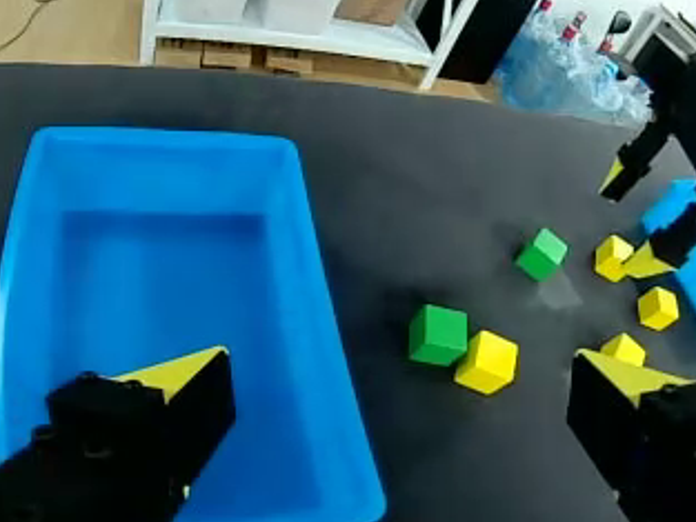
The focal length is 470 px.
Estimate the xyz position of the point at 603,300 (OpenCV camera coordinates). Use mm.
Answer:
(243, 46, 404)

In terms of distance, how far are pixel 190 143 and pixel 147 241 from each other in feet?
0.248

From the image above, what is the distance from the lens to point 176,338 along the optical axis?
269mm

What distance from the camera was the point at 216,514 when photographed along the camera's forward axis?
223mm

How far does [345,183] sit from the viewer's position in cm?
38.2

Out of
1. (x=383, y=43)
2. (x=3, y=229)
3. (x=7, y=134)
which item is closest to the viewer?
(x=3, y=229)

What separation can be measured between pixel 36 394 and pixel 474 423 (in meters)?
0.270

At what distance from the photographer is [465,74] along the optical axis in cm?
185.4

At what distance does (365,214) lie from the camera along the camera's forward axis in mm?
370

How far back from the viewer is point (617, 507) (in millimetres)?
284

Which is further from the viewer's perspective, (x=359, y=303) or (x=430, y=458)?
(x=359, y=303)

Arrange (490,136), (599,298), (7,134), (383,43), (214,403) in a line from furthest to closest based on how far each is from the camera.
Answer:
1. (383,43)
2. (490,136)
3. (599,298)
4. (7,134)
5. (214,403)

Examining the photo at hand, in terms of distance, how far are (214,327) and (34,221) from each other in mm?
126

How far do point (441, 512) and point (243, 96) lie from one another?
1.203 feet

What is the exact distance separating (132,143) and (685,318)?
0.559 metres

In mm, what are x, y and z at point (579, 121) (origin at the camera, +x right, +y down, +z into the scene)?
(334, -196, 596)

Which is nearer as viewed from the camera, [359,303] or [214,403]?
[214,403]

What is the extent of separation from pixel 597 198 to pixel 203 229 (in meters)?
0.437

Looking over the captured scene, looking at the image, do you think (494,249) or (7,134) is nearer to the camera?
(7,134)

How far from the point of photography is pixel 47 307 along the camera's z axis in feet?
0.795

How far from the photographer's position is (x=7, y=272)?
7.29 inches

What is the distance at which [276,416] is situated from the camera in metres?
0.264

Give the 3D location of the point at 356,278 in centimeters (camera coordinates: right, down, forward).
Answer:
(0.6, 1.3, 33.6)
